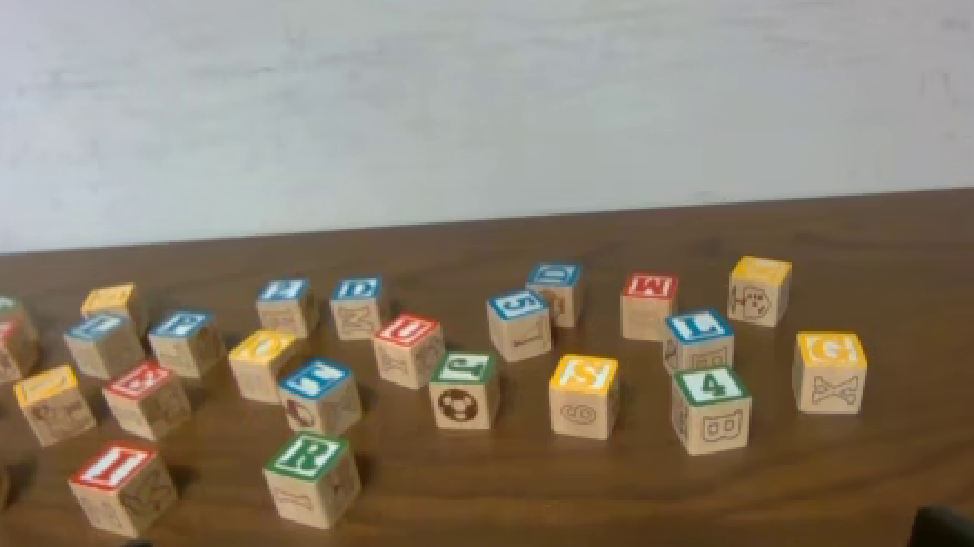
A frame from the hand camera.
### Does the cube at pixel (585, 374) fit in 2 cm of space side to side?
no

### What's the range from the camera to the block at pixel (314, 483)? Round it.
32 cm

### Any idea how wide the block at pixel (314, 483) is? Round it.
5 cm

### the depth at the cube at pixel (585, 374)? Round it.
36 cm

### how far between the block at pixel (314, 483) and the cube at pixel (585, 374)
Round it.
14 cm

